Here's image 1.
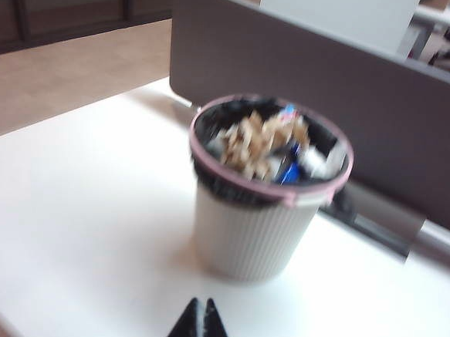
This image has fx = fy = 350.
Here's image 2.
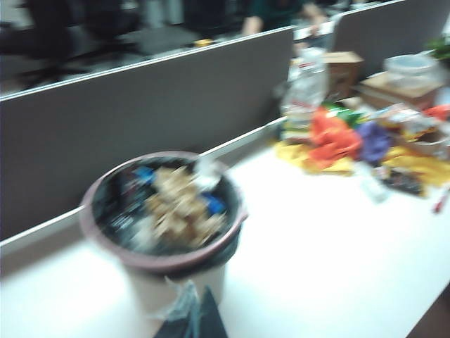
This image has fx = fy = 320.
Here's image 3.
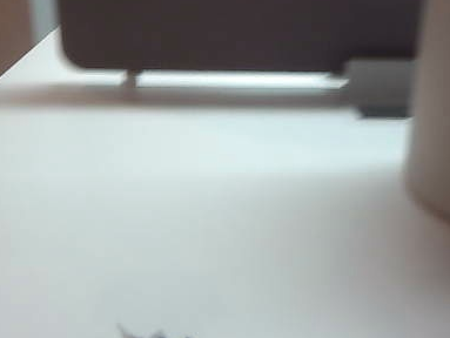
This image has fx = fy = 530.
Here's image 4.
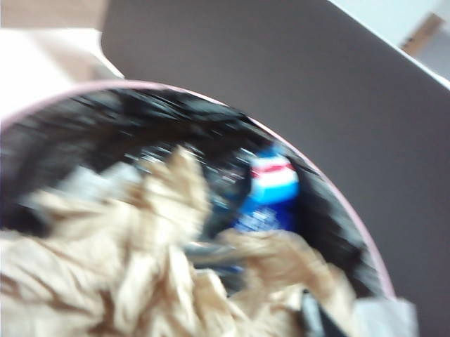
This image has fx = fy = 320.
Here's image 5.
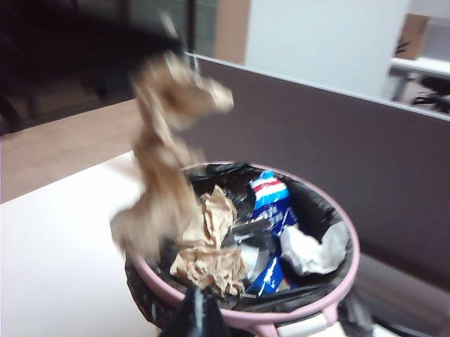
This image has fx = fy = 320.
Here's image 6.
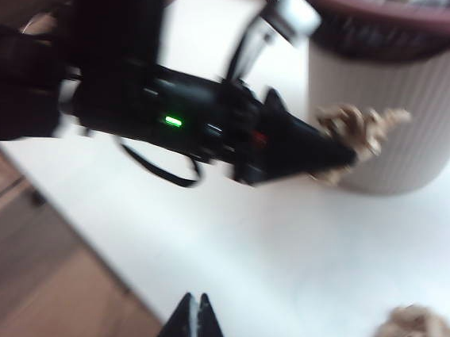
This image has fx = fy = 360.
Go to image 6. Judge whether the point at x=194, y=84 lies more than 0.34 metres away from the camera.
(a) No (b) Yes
a
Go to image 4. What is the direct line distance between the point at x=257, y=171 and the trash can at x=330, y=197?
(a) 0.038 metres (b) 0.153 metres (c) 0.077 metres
c
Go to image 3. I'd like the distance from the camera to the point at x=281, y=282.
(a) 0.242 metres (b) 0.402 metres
b
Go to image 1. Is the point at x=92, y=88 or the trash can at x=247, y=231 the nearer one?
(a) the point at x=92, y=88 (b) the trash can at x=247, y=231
b
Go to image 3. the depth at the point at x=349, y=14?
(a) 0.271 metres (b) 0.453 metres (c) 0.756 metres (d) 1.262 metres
c
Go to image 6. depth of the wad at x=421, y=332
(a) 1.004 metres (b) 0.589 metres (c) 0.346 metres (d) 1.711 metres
c
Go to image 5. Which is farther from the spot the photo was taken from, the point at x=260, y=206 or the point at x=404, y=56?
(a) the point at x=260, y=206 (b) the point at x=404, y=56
b
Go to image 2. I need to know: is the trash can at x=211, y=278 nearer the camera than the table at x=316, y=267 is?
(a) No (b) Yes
b
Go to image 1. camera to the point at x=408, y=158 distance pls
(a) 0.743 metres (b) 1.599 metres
a
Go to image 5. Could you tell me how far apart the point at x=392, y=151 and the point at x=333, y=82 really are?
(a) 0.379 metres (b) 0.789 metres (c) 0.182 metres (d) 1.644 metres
d
